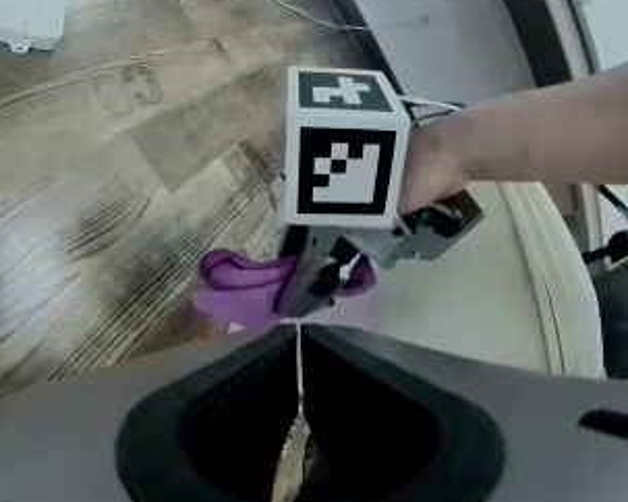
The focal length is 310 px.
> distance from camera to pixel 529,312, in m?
0.216 m
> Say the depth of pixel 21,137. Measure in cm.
23.2 cm
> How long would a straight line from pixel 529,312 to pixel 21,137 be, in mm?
482 mm
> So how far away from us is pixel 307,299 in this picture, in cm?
25.0 cm
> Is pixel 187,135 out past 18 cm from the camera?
yep
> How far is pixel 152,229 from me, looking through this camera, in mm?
356 mm
